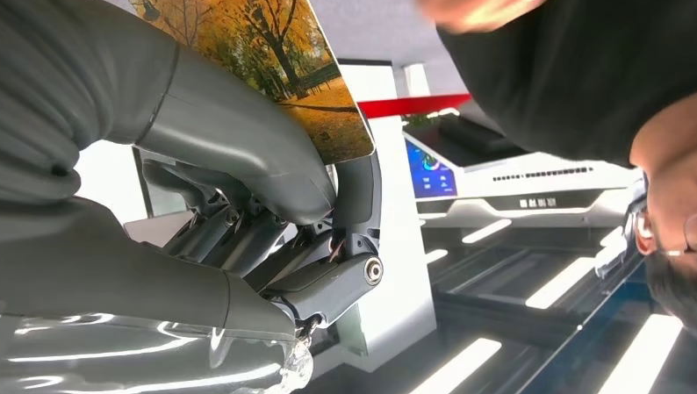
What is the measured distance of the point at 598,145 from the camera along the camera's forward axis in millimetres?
553

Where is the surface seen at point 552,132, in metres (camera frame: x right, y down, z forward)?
(0.310, -0.099, 0.576)

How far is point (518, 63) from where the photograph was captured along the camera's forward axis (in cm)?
56.2

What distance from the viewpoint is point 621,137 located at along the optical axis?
1.733ft

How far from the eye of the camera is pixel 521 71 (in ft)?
1.852

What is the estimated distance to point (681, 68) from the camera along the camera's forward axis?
474 mm

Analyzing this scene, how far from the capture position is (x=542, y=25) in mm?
532

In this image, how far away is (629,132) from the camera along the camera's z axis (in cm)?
52.0

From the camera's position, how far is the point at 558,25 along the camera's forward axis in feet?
1.698

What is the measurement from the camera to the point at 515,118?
0.600 metres
